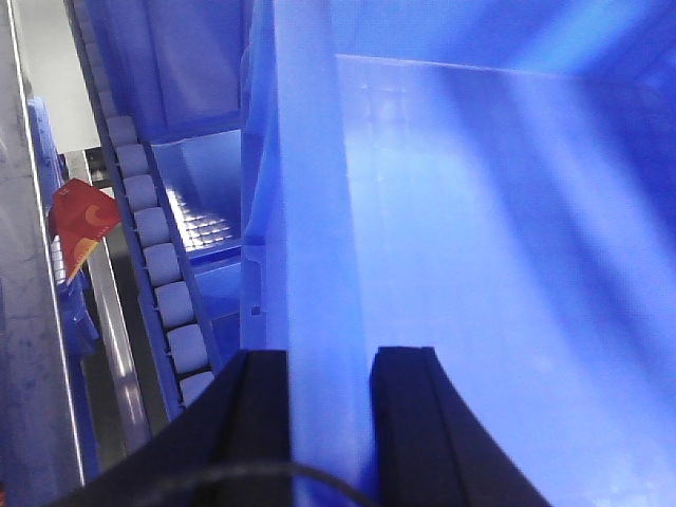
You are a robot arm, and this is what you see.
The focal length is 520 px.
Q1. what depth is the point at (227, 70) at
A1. 17.3 inches

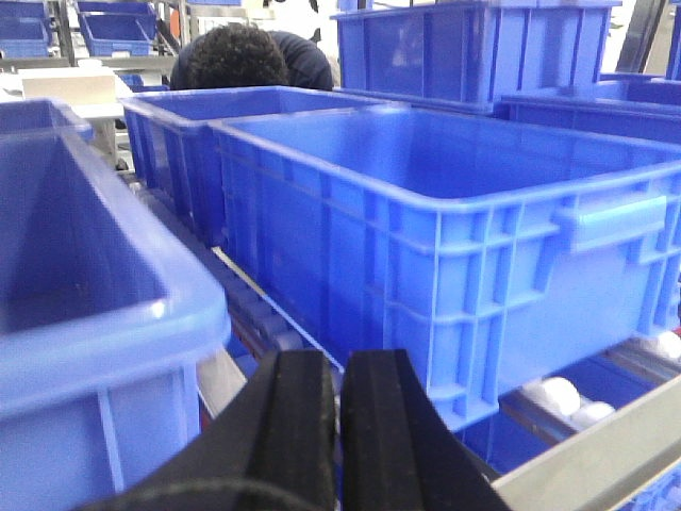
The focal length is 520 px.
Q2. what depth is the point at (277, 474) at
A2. 2.9 inches

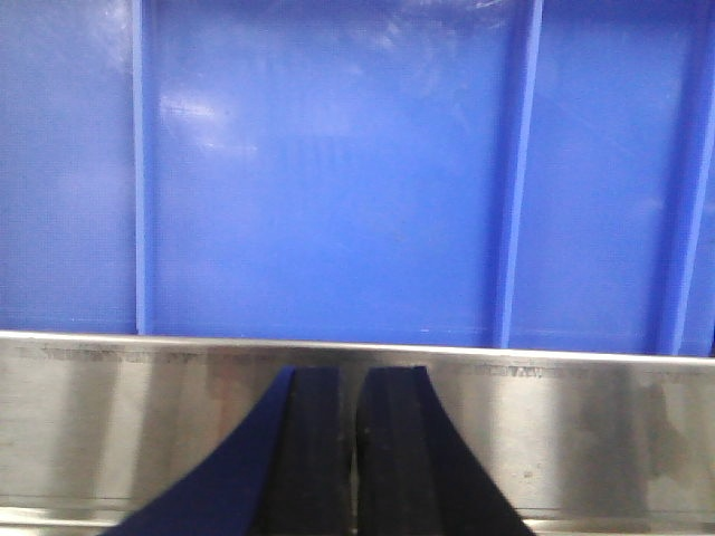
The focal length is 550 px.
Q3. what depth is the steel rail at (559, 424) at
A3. 8.8 inches

